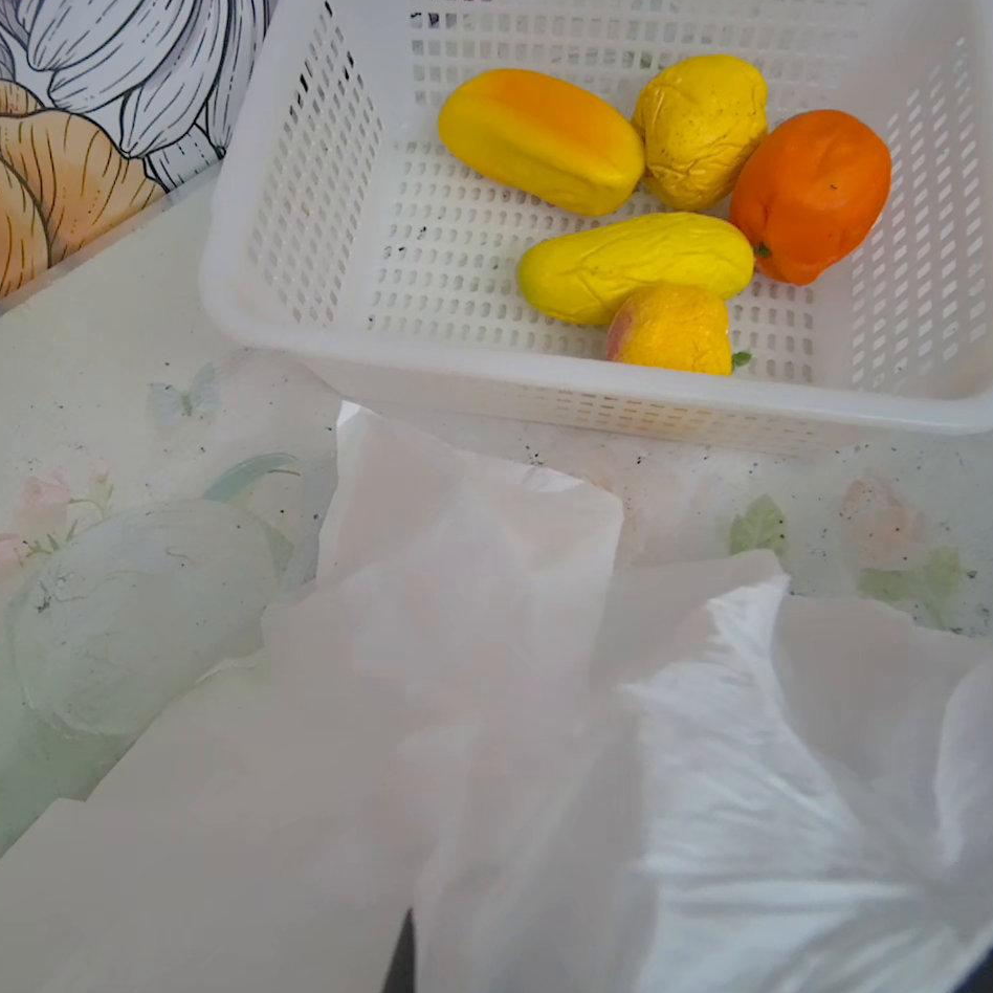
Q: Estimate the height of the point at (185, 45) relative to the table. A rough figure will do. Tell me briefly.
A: It's 6 centimetres up.
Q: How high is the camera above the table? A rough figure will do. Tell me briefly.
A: It's 36 centimetres up.
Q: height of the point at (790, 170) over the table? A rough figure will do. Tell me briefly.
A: Its height is 7 centimetres.
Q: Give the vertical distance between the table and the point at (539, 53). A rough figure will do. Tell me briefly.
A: It's 5 centimetres up.
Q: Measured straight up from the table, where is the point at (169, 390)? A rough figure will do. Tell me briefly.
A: Its height is 0 centimetres.
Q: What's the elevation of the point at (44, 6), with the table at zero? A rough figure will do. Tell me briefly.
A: It's 11 centimetres up.
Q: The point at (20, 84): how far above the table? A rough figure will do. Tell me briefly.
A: Its height is 8 centimetres.
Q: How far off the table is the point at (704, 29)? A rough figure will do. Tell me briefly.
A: It's 6 centimetres up.
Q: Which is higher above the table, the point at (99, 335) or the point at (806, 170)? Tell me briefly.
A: The point at (806, 170) is higher.
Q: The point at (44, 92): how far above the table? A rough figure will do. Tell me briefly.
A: Its height is 7 centimetres.
